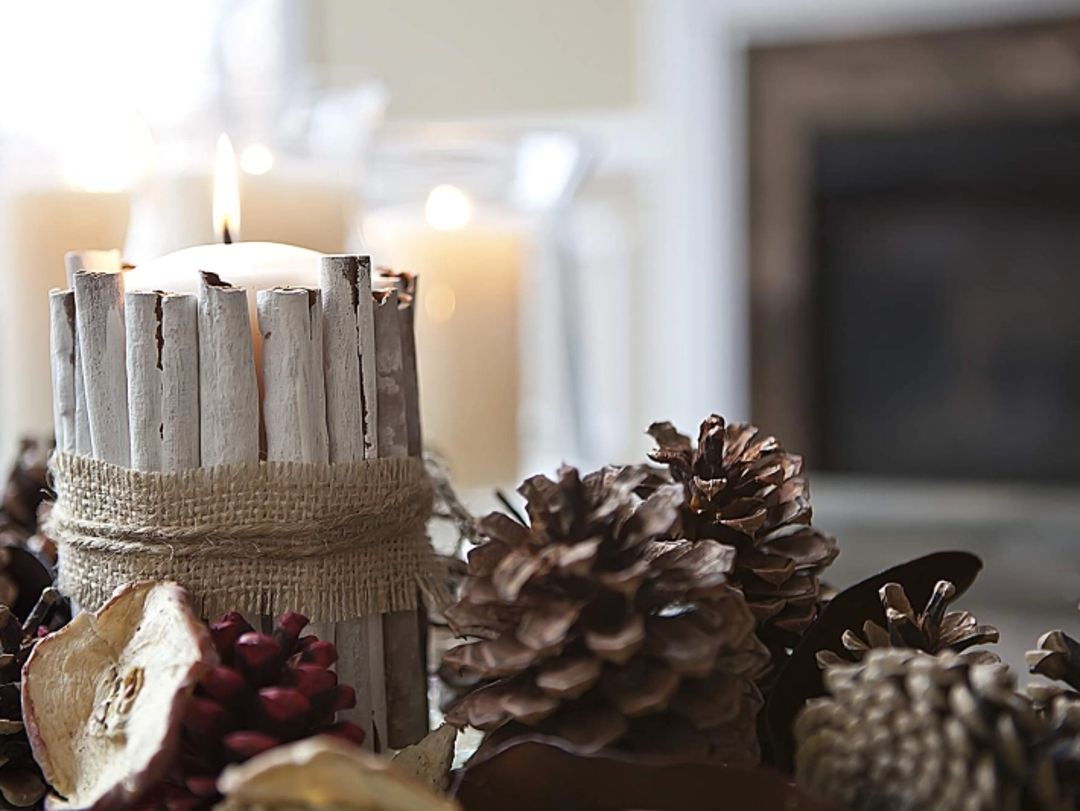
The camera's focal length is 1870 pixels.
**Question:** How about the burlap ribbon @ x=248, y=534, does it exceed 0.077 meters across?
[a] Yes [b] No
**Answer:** [b]

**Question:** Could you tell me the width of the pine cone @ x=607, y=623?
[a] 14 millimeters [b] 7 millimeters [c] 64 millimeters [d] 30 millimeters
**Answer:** [c]

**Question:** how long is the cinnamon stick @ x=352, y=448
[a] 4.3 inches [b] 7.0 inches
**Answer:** [a]

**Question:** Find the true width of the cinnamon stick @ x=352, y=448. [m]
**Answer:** 0.010 meters

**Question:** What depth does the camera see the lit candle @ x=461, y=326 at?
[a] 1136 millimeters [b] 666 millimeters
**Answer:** [b]

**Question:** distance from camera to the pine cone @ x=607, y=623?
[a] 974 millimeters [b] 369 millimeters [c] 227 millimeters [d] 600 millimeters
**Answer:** [b]

